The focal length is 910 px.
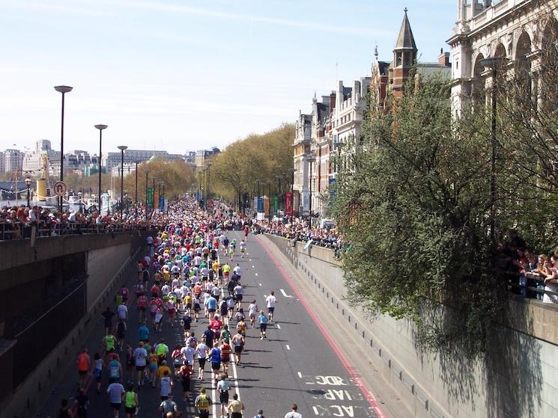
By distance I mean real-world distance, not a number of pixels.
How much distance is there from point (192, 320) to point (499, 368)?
21.4m

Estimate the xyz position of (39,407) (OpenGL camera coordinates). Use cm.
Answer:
(-640, -532, -2422)

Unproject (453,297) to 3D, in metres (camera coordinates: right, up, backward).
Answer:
(4.09, -2.07, -21.27)

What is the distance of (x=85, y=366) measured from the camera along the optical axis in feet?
86.6

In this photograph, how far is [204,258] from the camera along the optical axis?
5819 cm

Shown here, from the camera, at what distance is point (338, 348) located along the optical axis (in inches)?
1332

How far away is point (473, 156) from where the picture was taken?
21.4 m

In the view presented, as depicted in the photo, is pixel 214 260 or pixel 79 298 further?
pixel 214 260

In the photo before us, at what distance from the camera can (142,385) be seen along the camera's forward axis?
1067 inches

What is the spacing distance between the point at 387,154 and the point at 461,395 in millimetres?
5951

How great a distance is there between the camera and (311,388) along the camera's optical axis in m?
27.4

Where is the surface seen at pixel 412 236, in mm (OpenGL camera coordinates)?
(3135, -652, -21328)

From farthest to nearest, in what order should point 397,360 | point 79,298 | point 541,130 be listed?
1. point 79,298
2. point 397,360
3. point 541,130

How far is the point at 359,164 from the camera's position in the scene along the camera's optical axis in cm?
2511

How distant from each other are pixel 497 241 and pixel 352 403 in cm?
769

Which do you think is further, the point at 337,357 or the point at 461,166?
the point at 337,357

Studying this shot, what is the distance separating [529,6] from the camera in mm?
31391

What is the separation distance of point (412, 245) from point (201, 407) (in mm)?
6408

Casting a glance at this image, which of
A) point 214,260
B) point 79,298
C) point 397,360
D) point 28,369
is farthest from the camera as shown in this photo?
point 214,260

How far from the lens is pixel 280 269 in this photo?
5947cm

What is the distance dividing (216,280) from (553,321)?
3489 centimetres

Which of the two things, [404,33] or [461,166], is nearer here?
[461,166]

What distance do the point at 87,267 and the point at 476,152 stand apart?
2017 cm
